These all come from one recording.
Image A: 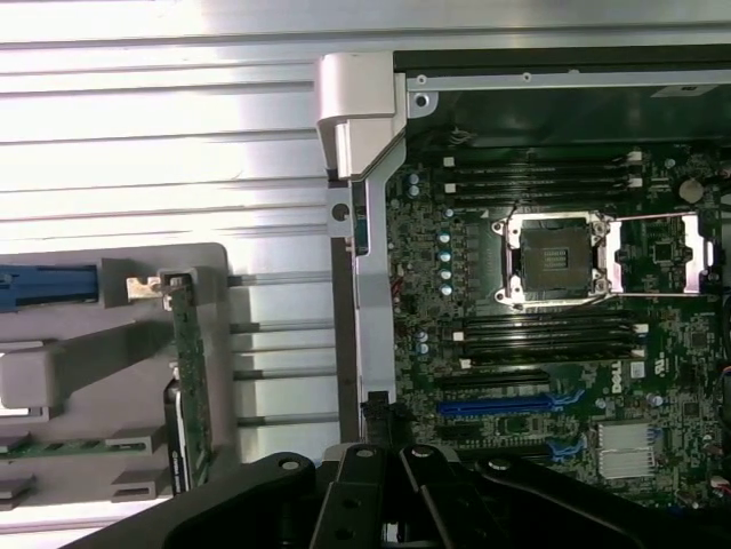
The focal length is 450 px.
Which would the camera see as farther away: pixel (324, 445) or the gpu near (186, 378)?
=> pixel (324, 445)
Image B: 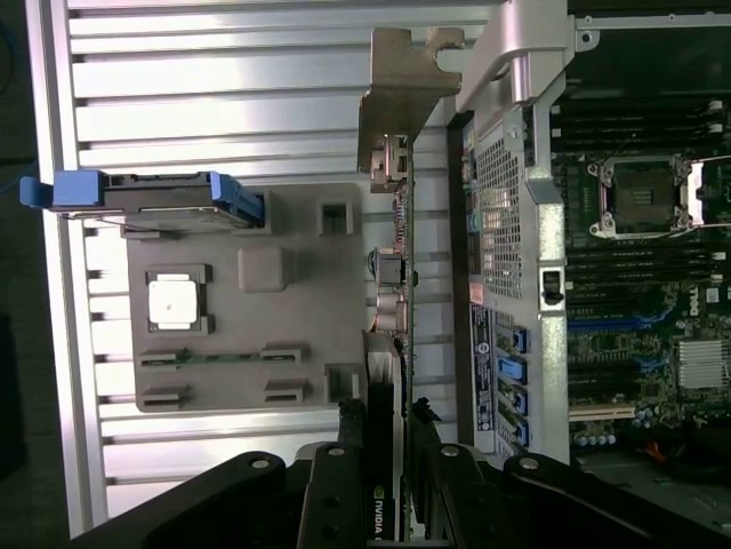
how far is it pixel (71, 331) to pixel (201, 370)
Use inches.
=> 5.2
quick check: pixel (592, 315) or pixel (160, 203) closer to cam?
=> pixel (160, 203)
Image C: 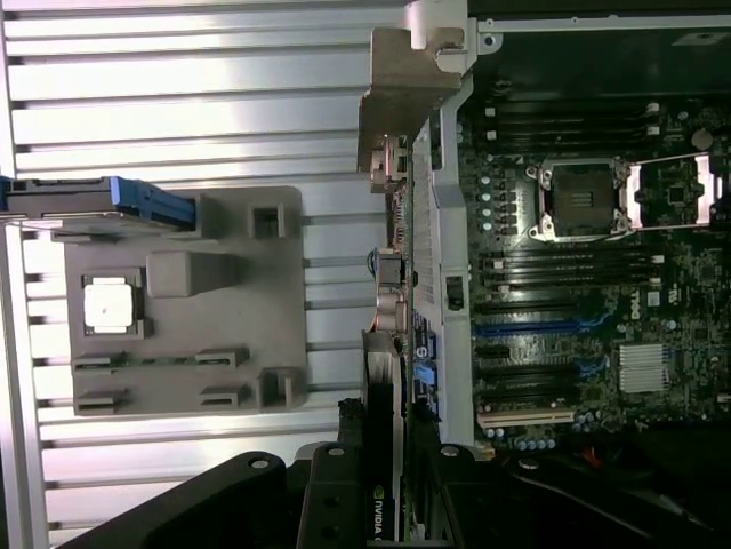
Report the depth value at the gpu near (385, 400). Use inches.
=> 5.4
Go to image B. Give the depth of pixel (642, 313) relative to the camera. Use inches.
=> 16.5
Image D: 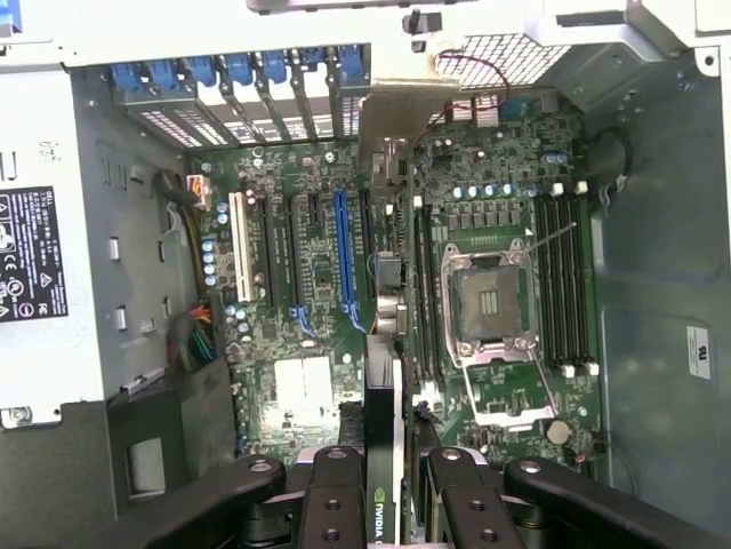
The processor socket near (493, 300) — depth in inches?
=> 14.6
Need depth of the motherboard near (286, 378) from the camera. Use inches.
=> 14.4
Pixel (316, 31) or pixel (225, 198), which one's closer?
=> pixel (316, 31)
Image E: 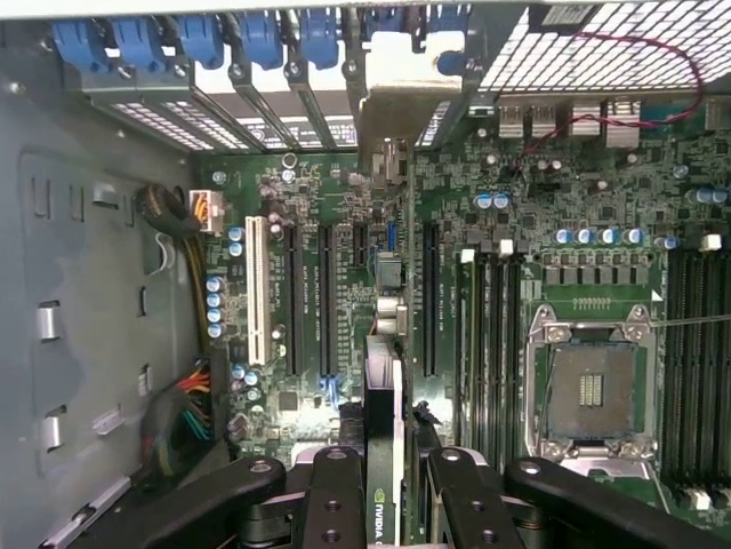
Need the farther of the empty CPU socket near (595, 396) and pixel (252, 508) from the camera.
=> empty CPU socket near (595, 396)
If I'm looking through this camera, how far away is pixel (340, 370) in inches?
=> 10.7
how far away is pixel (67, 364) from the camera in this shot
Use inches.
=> 6.5
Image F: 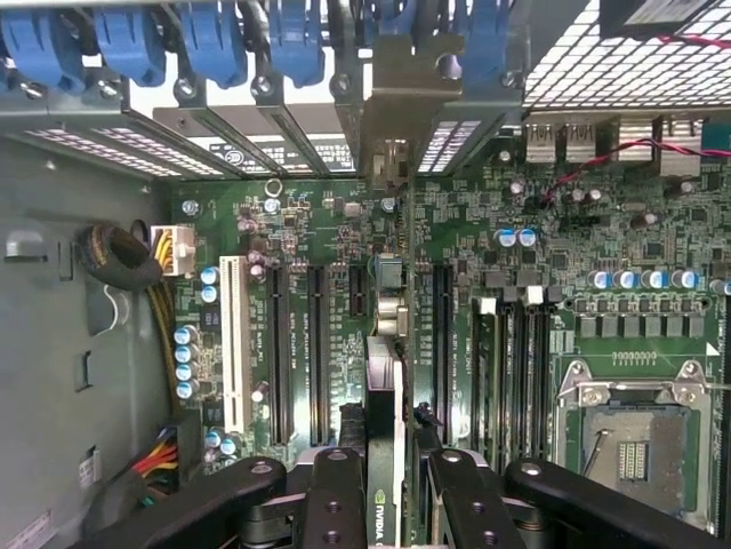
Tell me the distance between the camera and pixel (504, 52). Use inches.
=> 4.0
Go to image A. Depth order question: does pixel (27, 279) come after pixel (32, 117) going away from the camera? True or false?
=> False
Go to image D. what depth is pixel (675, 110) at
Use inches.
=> 10.2
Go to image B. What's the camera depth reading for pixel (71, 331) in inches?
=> 16.6
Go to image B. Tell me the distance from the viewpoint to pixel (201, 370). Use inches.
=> 16.3
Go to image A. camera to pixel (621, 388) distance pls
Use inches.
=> 14.5
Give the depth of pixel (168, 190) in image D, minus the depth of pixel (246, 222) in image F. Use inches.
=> 3.3
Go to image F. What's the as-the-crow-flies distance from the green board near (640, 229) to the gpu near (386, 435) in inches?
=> 6.7
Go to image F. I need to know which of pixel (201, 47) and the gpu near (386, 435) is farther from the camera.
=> gpu near (386, 435)
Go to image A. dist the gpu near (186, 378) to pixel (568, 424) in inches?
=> 11.8
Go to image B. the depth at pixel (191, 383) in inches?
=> 16.4
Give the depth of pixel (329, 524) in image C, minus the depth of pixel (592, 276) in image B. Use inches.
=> -13.4
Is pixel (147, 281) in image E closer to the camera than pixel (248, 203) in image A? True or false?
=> True
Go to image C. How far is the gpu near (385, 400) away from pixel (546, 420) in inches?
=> 13.0
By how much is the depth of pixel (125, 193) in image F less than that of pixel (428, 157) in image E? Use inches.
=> 2.7
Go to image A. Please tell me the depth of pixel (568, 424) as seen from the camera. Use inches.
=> 14.5
